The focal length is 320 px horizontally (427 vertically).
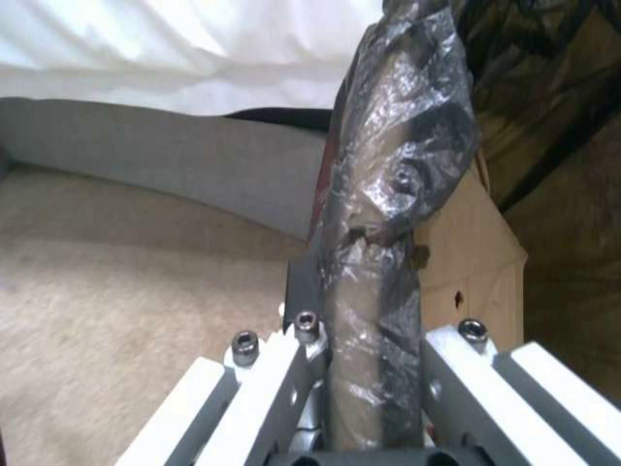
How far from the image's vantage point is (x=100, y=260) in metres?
0.53

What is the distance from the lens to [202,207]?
2.016 feet

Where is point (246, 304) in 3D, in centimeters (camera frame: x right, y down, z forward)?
(-10.7, 8.6, 52.5)

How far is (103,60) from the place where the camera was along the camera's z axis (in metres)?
0.33

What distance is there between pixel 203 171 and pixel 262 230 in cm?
13.4

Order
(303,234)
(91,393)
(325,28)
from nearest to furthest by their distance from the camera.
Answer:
(325,28)
(91,393)
(303,234)

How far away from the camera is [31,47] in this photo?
31.6 centimetres

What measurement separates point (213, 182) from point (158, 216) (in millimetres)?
122

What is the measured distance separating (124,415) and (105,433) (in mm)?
26

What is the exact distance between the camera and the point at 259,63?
0.33m

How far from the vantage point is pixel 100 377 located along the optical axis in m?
0.44

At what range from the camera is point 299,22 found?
0.29 metres

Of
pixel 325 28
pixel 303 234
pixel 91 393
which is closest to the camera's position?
pixel 325 28

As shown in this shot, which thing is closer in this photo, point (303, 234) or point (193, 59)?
point (193, 59)

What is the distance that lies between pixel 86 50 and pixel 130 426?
347 mm

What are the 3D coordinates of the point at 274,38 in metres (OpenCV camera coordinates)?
(-0.035, -0.143, 0.305)

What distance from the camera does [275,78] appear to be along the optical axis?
346 mm

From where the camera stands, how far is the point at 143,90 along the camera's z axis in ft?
1.20

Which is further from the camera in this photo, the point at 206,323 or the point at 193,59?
the point at 206,323

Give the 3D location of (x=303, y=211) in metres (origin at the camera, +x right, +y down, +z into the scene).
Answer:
(-0.012, -0.031, 0.555)

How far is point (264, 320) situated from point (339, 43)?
33.9 cm

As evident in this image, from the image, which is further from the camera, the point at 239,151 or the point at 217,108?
the point at 239,151

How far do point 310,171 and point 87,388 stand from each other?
0.40m
